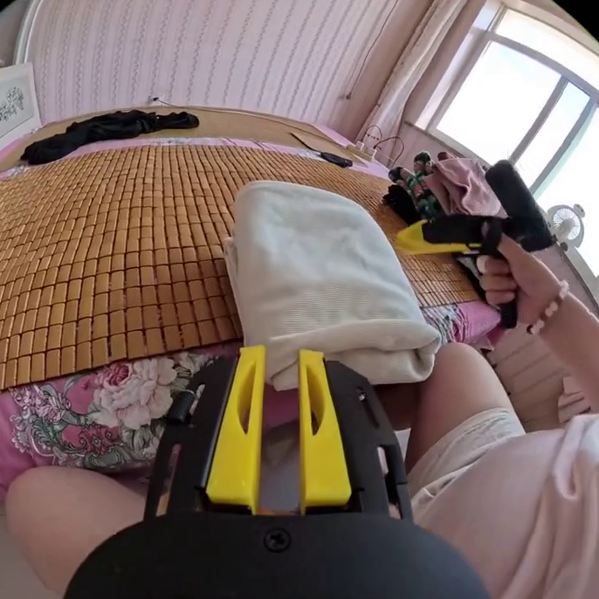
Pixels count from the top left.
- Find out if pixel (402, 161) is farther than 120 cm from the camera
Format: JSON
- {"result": true}
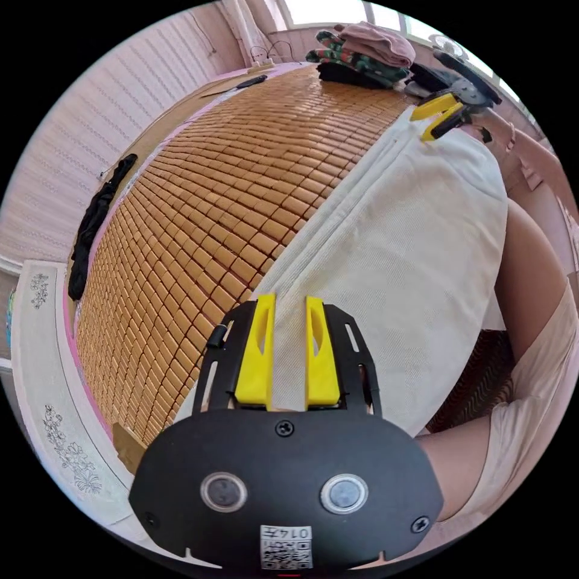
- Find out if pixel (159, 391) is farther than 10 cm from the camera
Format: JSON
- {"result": true}
